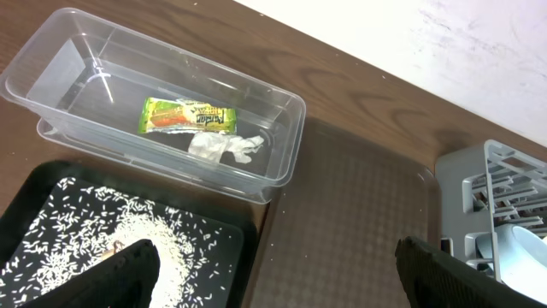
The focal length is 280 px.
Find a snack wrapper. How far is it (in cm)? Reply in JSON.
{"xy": [183, 115], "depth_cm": 40.9}
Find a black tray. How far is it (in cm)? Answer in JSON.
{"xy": [52, 171], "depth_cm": 34.5}
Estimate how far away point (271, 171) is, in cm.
42.4
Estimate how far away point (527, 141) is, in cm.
66.2
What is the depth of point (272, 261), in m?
0.385
